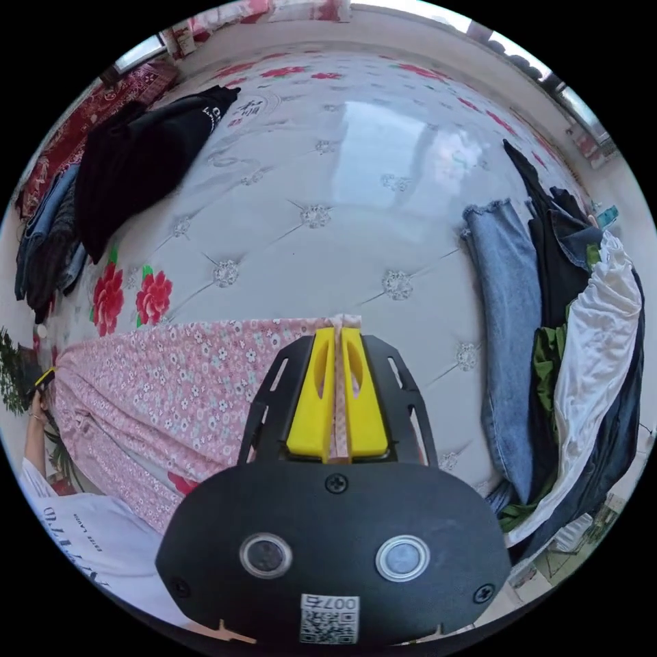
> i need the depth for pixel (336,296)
224 millimetres
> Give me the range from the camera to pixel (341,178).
227 millimetres
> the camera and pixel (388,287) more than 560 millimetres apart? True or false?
false
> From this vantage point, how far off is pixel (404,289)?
224 millimetres
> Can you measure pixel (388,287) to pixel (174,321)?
302 millimetres
